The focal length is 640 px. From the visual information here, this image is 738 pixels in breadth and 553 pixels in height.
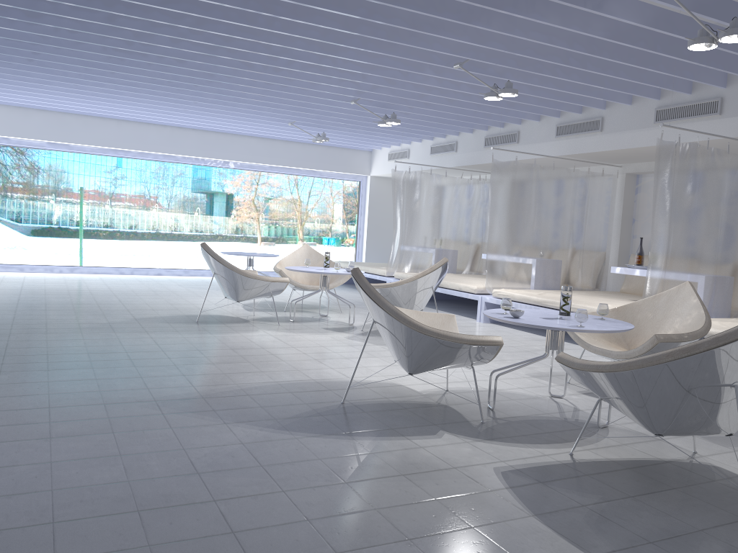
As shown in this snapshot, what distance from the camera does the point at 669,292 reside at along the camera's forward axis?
14.4 ft

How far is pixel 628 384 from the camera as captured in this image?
2.50m

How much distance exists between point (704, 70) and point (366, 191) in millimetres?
7208

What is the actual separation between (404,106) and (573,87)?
2.22 metres

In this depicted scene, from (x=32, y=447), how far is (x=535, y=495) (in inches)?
79.1

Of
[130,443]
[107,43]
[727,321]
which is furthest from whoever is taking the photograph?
[107,43]

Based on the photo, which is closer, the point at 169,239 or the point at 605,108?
the point at 605,108

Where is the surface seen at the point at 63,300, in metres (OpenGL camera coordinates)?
(-3.31, -0.26, -6.93)

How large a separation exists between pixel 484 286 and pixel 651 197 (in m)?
2.45

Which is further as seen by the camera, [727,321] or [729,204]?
[729,204]

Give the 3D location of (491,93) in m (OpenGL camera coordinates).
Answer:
(1.11, 1.66, -5.77)

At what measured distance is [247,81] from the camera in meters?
6.97

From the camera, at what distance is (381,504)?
226cm

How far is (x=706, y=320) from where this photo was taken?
12.9ft

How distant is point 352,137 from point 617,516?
902 centimetres

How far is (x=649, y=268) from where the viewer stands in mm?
5382

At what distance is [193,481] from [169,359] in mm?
2135

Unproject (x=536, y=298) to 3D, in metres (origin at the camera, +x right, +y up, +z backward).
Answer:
(1.71, -0.22, -6.51)

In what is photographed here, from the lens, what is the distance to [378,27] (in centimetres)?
494

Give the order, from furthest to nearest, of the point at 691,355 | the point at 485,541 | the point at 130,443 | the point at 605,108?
the point at 605,108
the point at 130,443
the point at 691,355
the point at 485,541

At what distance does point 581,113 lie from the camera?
7.34 m

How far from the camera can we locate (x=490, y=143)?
8.82 metres

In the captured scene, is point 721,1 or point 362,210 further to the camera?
point 362,210
